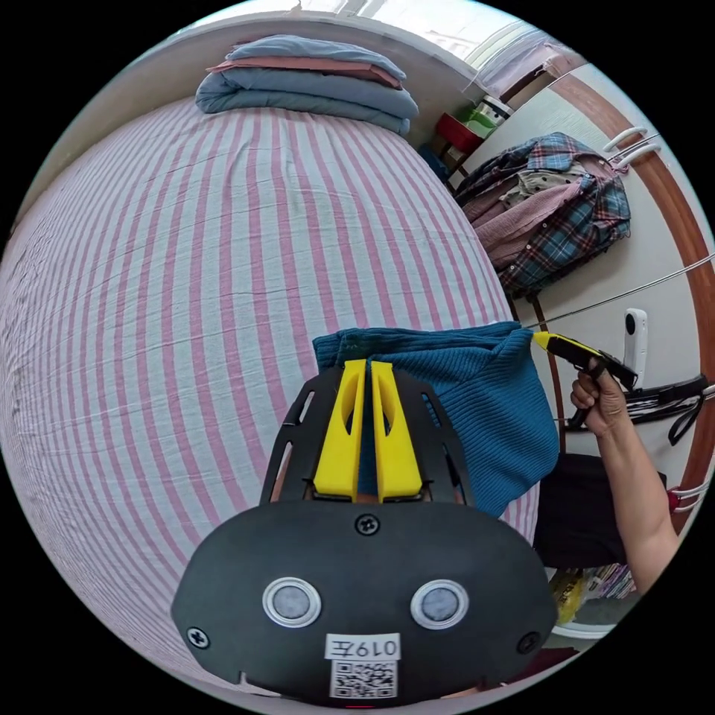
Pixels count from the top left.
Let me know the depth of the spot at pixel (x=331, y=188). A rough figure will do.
27 cm

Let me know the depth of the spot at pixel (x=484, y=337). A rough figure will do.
27 cm

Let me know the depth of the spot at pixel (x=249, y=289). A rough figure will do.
22 cm

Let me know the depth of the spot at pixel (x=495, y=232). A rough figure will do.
69 cm

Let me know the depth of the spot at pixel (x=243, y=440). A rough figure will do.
19 cm

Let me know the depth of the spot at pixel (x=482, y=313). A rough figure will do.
35 cm

